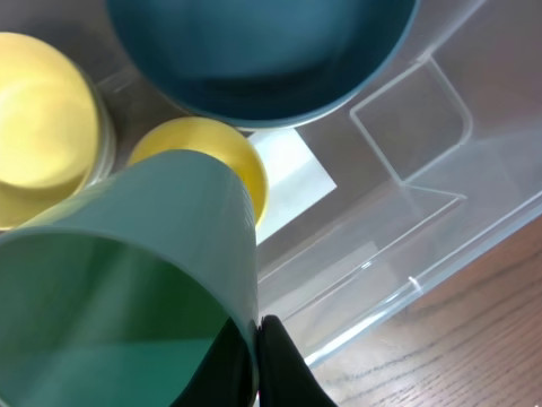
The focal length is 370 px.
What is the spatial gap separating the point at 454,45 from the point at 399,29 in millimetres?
129

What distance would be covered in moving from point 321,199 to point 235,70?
11.5 centimetres

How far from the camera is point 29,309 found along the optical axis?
0.11m

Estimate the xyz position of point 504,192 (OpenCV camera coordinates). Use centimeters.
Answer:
(11.4, -0.5, 18.7)

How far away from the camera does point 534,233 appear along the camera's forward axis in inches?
11.77

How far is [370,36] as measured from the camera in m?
0.21

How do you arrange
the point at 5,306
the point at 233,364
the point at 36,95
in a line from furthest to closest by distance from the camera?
the point at 36,95
the point at 5,306
the point at 233,364

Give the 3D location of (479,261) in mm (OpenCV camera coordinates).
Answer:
(162, 46, 297)

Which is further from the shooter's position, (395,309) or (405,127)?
(405,127)

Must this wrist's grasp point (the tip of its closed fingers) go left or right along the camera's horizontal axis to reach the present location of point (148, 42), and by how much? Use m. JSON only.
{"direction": "left", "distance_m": 0.064}

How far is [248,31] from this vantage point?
0.802 ft

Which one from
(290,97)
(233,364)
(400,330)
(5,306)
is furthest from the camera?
(400,330)

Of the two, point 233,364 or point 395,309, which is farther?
point 395,309

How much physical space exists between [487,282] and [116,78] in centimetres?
33.1

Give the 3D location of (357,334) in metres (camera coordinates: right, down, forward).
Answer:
(0.036, 0.055, 0.156)

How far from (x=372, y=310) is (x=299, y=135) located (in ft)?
0.53

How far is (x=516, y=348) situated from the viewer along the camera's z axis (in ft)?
0.98

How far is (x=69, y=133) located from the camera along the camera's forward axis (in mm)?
258

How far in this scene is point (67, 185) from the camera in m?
0.26

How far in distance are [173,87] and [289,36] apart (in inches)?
3.60

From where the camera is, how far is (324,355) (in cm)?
15.4

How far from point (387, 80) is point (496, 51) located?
8.8 centimetres

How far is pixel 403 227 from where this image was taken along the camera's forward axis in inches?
11.54

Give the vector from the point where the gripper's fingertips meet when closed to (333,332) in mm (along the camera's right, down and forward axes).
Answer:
(35, 23, 67)

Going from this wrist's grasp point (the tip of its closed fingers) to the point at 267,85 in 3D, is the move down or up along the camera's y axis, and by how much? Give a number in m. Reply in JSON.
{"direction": "up", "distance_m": 0.113}

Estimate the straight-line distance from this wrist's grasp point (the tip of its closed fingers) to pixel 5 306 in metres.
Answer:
0.07
